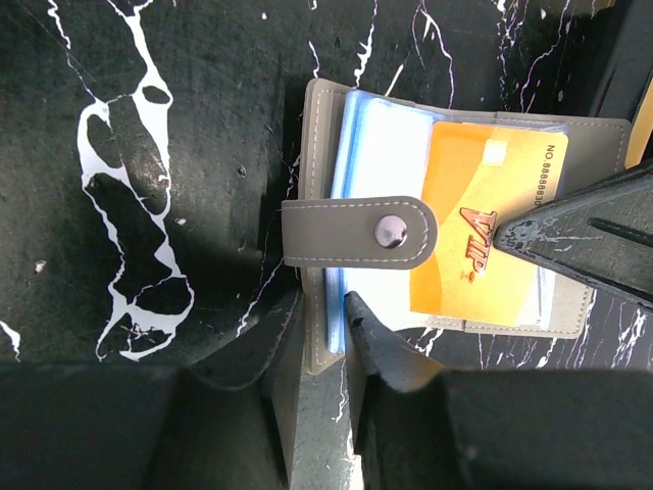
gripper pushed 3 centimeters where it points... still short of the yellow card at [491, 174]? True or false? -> True.
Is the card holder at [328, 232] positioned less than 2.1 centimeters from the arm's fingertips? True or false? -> False.
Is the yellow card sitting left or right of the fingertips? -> Right.
